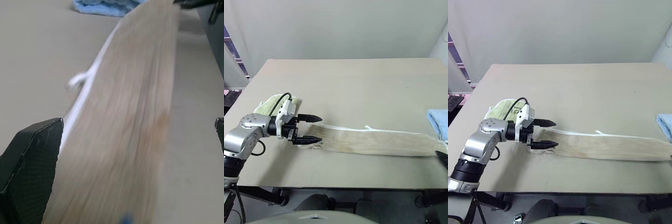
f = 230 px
Of the spot at 146,94 and the spot at 198,44, nearest the camera position is the spot at 146,94.
Of the towel @ 129,113 and the spot at 97,183, nearest the camera position is the spot at 97,183.
The distance from the camera to the spot at 179,108 is 269 millimetres.
